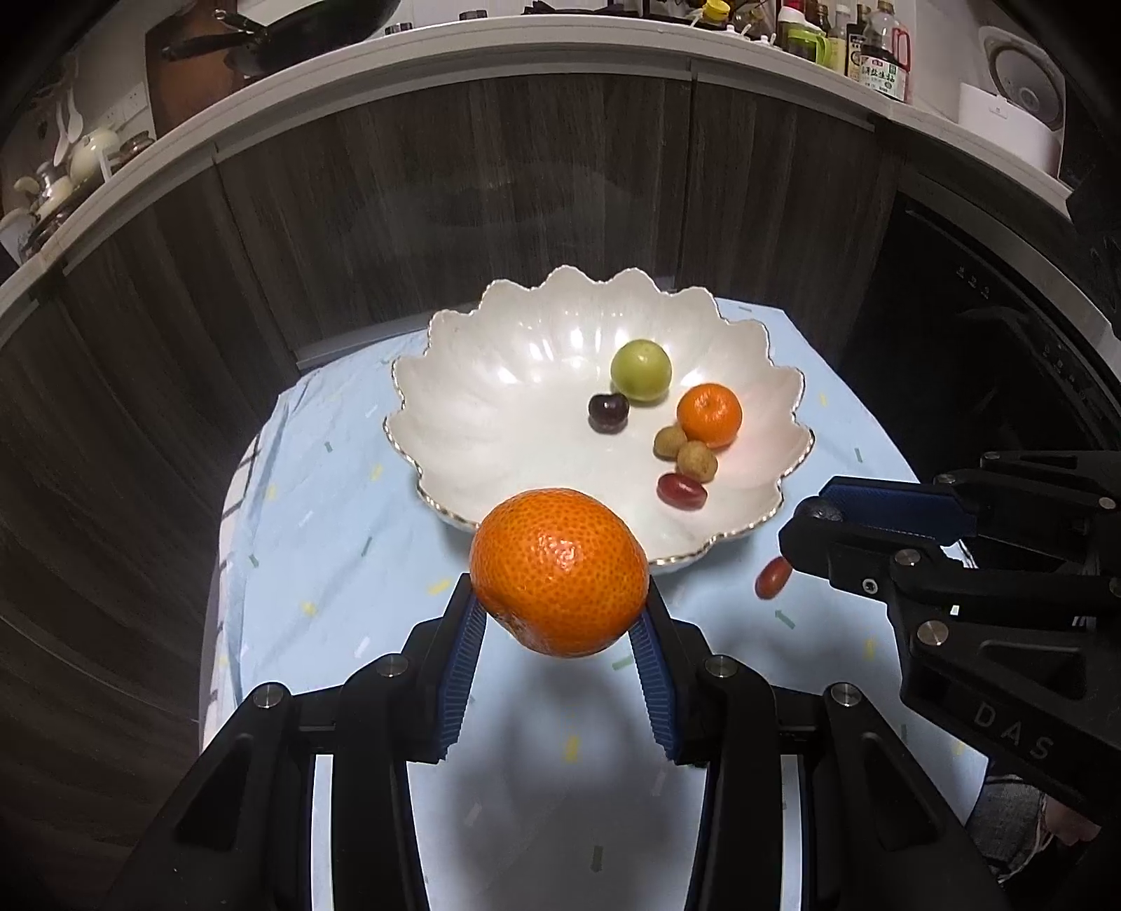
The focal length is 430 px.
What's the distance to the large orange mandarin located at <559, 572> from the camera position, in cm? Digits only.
8.9

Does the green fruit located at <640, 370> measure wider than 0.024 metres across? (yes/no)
Yes.

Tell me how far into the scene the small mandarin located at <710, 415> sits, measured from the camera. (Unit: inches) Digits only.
11.0

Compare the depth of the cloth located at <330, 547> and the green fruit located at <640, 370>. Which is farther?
green fruit

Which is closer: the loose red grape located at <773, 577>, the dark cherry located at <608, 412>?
loose red grape

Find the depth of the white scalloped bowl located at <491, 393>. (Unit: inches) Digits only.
13.4

